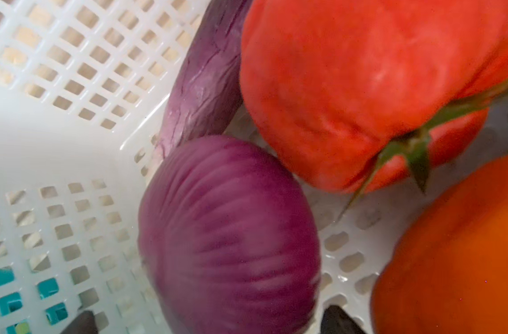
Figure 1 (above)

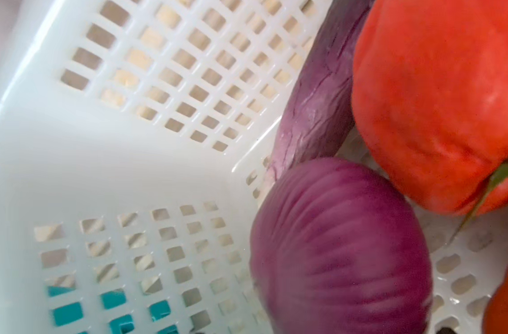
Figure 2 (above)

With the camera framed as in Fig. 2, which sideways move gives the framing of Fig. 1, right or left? right
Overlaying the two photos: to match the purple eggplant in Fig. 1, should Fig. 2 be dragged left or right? left
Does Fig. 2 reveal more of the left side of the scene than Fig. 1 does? yes
